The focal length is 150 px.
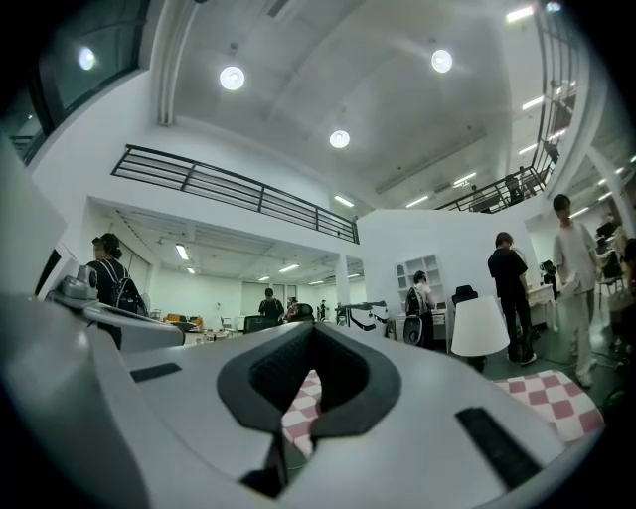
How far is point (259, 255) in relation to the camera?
4.237m

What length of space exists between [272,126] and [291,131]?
1.933 ft

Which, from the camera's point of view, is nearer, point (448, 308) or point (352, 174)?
point (448, 308)

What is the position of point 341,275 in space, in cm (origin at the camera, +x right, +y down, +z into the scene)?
(66.6, 65.1, 366.3)

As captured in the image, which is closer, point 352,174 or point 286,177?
point 286,177

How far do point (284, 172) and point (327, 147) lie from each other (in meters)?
1.841

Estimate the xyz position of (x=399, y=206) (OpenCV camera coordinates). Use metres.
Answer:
(4.581, -2.331, 7.261)

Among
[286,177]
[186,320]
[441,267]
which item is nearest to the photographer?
[441,267]

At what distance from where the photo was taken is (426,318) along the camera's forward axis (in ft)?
6.089

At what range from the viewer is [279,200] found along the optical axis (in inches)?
135.37

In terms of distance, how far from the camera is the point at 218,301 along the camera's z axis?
233.57 inches

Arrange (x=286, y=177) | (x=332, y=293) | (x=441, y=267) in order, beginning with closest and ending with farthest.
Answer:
(x=441, y=267) → (x=286, y=177) → (x=332, y=293)

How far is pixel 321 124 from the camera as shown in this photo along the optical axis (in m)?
3.707

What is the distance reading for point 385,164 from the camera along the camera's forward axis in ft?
16.808

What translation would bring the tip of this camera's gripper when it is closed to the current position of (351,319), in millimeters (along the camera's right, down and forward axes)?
(701, 1268, 2536)

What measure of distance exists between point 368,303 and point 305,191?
3401 mm

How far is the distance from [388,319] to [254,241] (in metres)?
3.586

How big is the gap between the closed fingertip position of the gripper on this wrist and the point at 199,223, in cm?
283.0

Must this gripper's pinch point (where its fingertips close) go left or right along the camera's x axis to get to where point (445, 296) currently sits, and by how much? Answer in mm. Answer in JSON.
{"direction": "right", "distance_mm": 2572}

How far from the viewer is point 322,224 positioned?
425.5 cm

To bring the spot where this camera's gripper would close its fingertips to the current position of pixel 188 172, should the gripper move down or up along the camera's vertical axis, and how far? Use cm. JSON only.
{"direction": "up", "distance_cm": 158.4}

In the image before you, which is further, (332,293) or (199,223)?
(332,293)

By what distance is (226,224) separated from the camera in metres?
2.351

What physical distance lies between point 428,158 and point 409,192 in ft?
6.639

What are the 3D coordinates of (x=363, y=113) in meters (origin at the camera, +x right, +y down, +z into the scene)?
(1.407, -3.928, 3.346)

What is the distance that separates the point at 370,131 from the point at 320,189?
8.199ft

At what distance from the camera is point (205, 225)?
2198 mm
